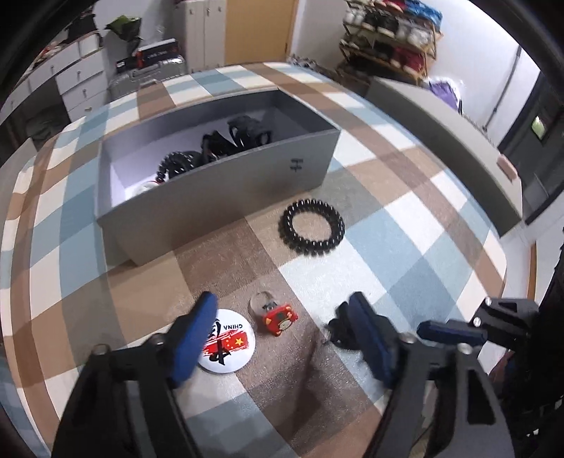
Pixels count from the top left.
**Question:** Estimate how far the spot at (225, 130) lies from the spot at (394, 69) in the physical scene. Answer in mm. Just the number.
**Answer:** 1412

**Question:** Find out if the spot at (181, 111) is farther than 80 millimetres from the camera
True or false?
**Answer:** True.

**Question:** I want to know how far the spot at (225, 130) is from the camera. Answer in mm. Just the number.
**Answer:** 196

